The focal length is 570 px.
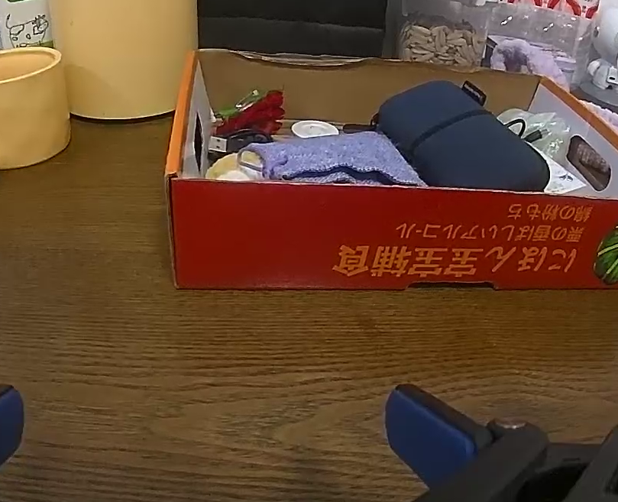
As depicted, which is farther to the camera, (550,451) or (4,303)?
(4,303)

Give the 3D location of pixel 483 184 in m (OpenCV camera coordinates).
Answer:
(0.102, -0.038, 0.321)

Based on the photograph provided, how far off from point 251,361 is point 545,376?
0.525 feet

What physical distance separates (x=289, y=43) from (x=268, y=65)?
165mm

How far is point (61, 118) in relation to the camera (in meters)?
0.429

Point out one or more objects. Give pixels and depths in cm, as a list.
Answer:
- navy pouch (462, 140): 34.9 cm
- yellow mug (8, 114): 38.3 cm
- red cardboard box (424, 240): 30.9 cm
- brown wooden table (57, 305): 29.4 cm
- purple cloth (332, 160): 30.1 cm

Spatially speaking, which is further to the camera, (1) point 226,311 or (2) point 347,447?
(1) point 226,311

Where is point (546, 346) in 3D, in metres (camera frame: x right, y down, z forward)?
(0.139, 0.054, 0.307)

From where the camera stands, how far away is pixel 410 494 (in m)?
0.225

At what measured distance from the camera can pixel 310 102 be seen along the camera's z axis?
493 millimetres

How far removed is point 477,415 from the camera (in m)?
0.263

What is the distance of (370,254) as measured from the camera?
311 mm

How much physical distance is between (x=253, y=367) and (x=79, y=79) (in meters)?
0.338

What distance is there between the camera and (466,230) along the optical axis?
30.7cm

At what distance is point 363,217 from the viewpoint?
0.965 ft

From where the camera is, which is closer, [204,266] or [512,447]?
[512,447]

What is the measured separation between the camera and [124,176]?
415 mm
